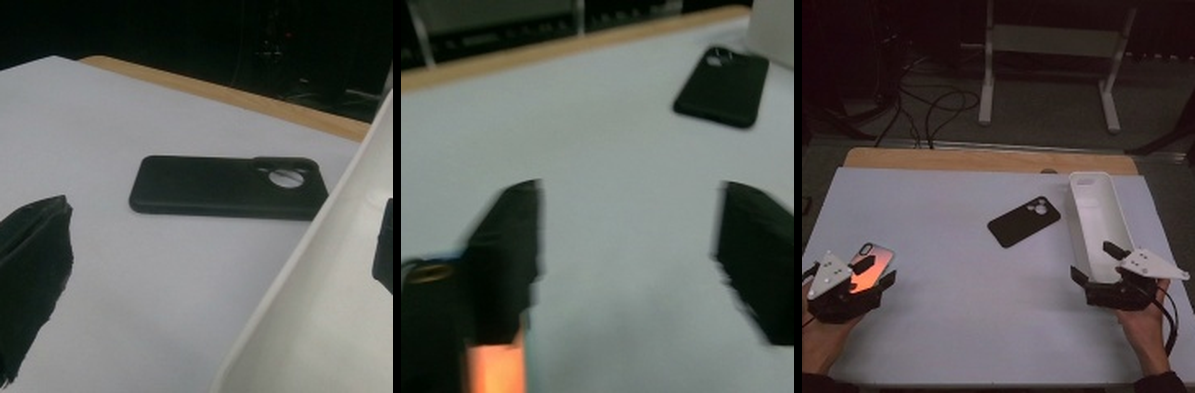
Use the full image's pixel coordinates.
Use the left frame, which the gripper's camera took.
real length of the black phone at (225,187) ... 16.0 cm
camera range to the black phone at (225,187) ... 29.9 cm
